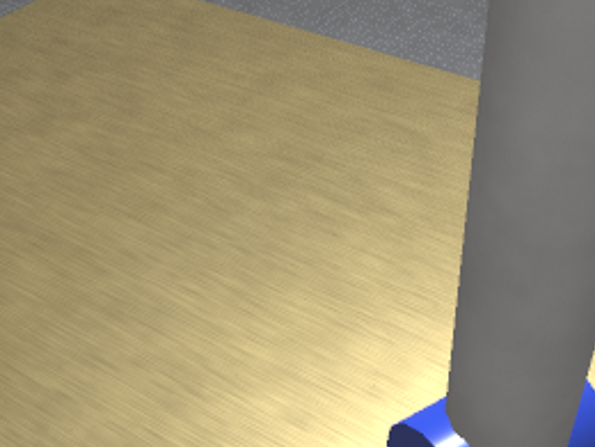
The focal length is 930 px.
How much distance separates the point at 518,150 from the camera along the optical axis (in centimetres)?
34.3

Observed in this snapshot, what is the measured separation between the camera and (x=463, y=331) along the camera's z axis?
1.407 feet

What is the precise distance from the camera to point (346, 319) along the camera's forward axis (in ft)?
2.732

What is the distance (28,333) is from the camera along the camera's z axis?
2.815 ft

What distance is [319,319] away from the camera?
32.92 inches

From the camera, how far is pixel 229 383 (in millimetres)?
784
